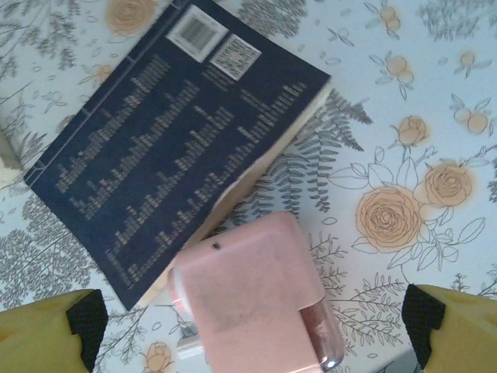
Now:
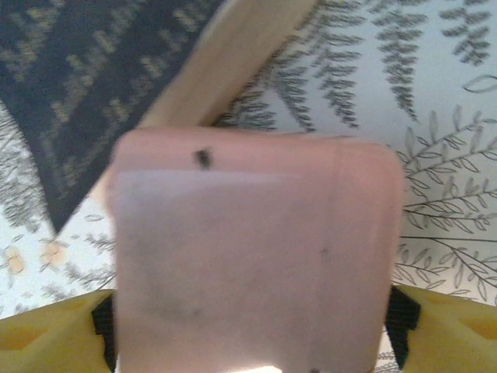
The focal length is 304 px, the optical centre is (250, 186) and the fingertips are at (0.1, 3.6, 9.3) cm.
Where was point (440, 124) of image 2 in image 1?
[313, 239]
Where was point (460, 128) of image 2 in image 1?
[323, 241]
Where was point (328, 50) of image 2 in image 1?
[257, 201]
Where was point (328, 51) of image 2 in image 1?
[257, 202]
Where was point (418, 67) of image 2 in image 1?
[300, 211]
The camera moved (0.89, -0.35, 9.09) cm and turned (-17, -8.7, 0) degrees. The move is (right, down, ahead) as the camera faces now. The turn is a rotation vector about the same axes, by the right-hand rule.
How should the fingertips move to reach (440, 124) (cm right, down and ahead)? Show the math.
Match in image 1: (313, 239)
Lens distortion: small
Without the rotation = (313, 239) rotated by (17, 8.7, 0) degrees = (363, 148)
Shift in x = 363 - 440 = -77 px
Pixels from centre = 363 - 250 = 113 px
Depth = (focal length × move right - pixels from centre × move ahead) / shift = (304 × 0.89 - 113 × 9.09) / (-77) = (270.56 - 1027.17) / (-77) = -756.61 / (-77) = 9.8 cm
Right of the camera = (x - centre x) × depth / focal length = (440 - 250) × 9.8 / 304 = 6.1 cm
Down from the camera = (y - centre y) × depth / focal length = (124 - 186) × 9.8 / 304 = -2.0 cm
Offset = (right, down, depth) - fingertips = (6.1, -2.0, 9.8) - (0.1, 3.6, 9.3) = (6.0, -5.6, 0.5) cm
Between the fingers? no
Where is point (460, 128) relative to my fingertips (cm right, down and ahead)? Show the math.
Match in image 1: (323, 241)
Lens distortion: small
Without the rotation = (323, 241) rotated by (17, 8.7, 0) degrees = (373, 150)
Shift in x = 373 - 460 = -87 px
Pixels from centre = 373 - 250 = 123 px
Depth = (focal length × move right - pixels from centre × move ahead) / shift = (304 × 0.89 - 123 × 9.09) / (-87) = (270.56 - 1118.07) / (-87) = -847.51 / (-87) = 9.7 cm
Right of the camera = (x - centre x) × depth / focal length = (460 - 250) × 9.7 / 304 = 6.7 cm
Down from the camera = (y - centre y) × depth / focal length = (128 - 186) × 9.7 / 304 = -1.9 cm
Offset = (right, down, depth) - fingertips = (6.7, -1.9, 9.7) - (0.1, 3.6, 9.3) = (6.6, -5.5, 0.4) cm
Between the fingers? no
